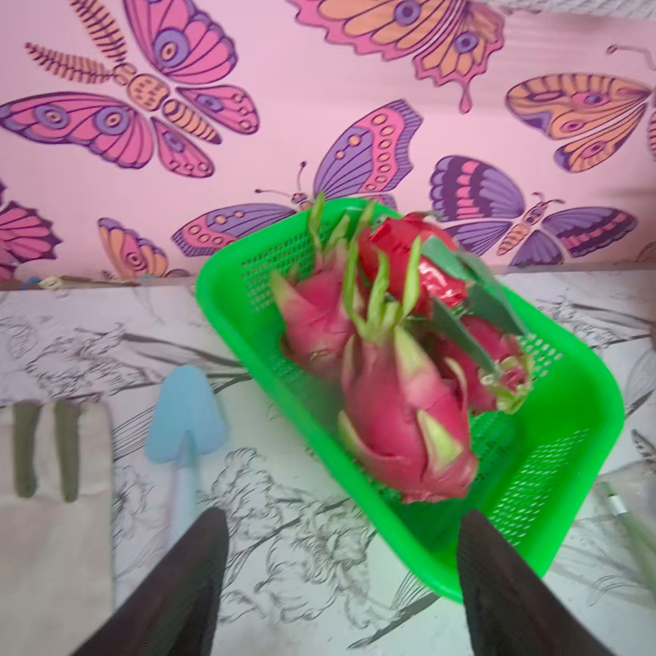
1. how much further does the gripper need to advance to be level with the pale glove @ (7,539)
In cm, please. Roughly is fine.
12 cm
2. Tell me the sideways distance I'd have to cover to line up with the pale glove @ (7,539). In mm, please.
Left 265 mm
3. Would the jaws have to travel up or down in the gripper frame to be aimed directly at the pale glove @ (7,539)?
Down
